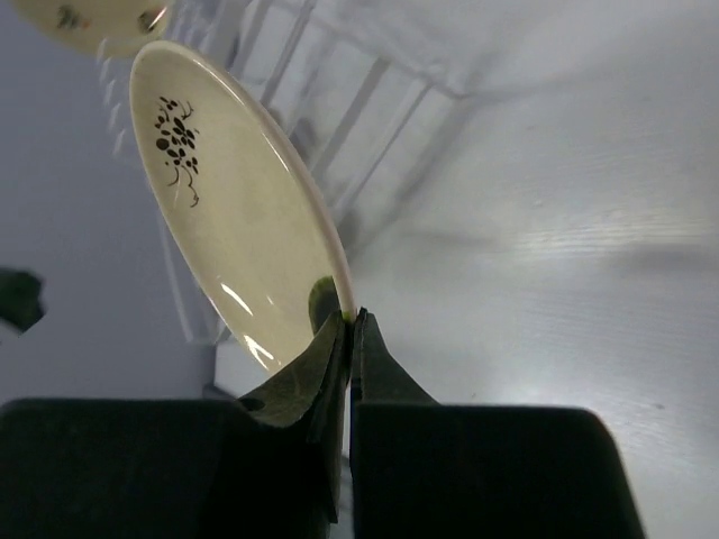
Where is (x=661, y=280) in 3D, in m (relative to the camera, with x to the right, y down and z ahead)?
(0.192, 0.008, 0.287)

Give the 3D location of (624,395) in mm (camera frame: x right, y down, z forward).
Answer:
(174, 88, 298)

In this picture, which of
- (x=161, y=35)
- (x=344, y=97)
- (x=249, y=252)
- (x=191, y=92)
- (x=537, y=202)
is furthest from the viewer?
(x=344, y=97)

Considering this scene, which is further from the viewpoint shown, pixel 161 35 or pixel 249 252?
pixel 161 35

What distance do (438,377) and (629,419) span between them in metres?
0.164

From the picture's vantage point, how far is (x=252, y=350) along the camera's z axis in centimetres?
21.6

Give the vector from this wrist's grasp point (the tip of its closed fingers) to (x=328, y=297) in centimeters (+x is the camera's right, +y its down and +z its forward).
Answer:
(-0.9, -0.8, 1.2)

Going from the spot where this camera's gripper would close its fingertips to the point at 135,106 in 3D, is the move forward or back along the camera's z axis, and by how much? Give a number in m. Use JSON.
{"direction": "forward", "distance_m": 0.025}

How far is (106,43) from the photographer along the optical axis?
41.2 cm

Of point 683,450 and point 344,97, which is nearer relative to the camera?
point 683,450

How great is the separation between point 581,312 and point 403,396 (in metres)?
0.288

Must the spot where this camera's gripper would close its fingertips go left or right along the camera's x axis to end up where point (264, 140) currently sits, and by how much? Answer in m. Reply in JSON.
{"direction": "left", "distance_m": 0.028}

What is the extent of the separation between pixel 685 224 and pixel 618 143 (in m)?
0.073

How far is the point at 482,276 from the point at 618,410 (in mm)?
145

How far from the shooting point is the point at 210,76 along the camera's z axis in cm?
14.2

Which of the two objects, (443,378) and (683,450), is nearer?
(683,450)

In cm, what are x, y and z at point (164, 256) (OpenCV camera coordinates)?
(-36.3, -1.9, 78.3)

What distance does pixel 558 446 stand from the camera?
0.032m

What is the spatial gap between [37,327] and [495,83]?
71.1cm

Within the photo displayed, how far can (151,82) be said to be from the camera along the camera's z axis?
0.530ft

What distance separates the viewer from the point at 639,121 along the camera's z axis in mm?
301

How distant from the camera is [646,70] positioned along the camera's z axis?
0.984 ft

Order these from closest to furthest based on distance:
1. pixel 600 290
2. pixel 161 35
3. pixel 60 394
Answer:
pixel 600 290 < pixel 161 35 < pixel 60 394

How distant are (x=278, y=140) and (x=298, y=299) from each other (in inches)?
2.72

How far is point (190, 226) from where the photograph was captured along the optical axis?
210mm

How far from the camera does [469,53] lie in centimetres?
41.3

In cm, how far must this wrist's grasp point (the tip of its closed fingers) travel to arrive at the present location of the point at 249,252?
6.9
